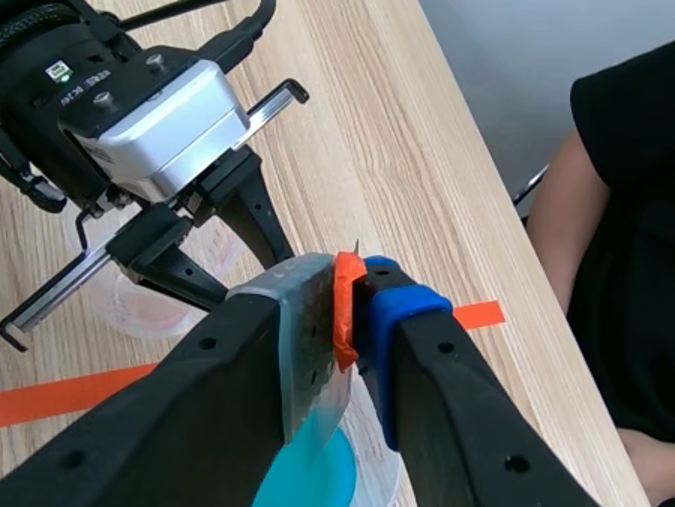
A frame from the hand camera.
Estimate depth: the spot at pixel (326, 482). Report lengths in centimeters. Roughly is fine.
35 cm

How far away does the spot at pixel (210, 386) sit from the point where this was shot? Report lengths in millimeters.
82 mm

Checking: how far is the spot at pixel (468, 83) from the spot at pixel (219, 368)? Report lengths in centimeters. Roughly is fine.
92 cm

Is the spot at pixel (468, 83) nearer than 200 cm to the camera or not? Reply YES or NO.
YES

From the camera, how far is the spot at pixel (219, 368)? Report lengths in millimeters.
84 mm

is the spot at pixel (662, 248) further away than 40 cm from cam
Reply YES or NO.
YES

